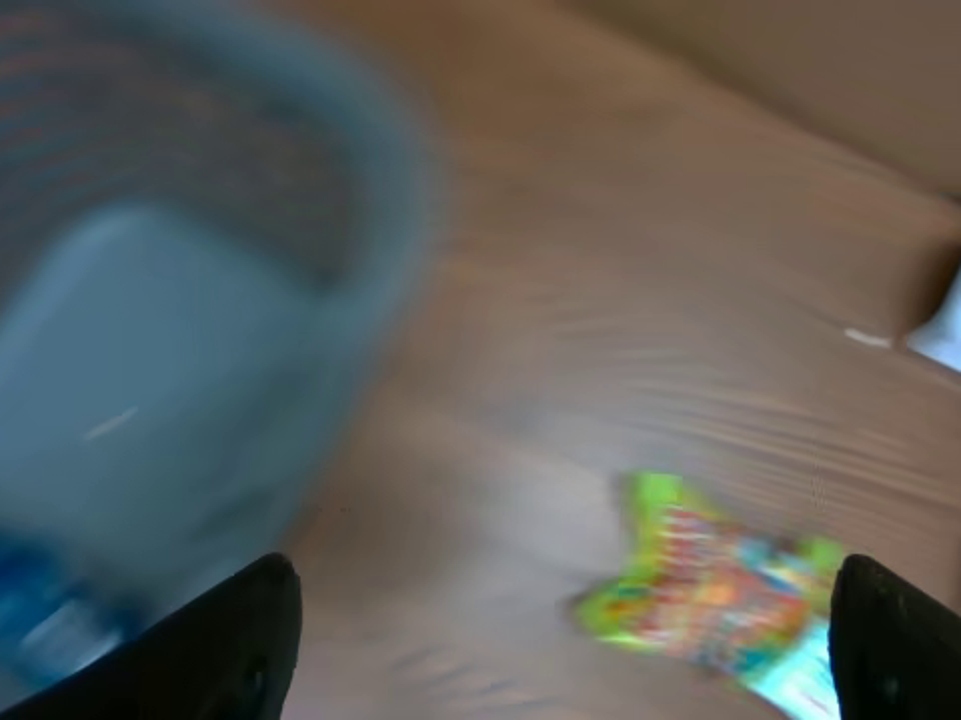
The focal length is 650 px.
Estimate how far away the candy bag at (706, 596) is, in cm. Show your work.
Real size ≈ 10.9 cm
Opposite edges: (681, 656), (737, 524)
Apparent size = √((737 − 681)² + (656 − 524)²) = 143 px
Distance from the camera = focal length × real size ÷ apparent size = 650 × 10.9 ÷ 143 = 49.5 cm
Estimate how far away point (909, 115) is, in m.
0.561
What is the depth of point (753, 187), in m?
0.584
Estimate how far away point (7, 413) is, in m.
0.423
